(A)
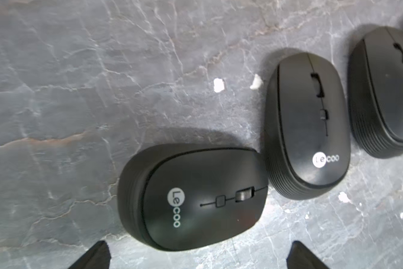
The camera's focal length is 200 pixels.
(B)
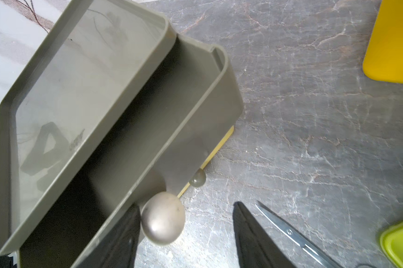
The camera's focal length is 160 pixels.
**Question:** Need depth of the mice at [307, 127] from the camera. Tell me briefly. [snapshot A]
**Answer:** The scene depth at the mice at [307, 127] is 129 mm.

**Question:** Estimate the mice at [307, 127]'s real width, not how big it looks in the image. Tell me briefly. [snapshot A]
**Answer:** The breadth of the mice at [307, 127] is about 58 mm.

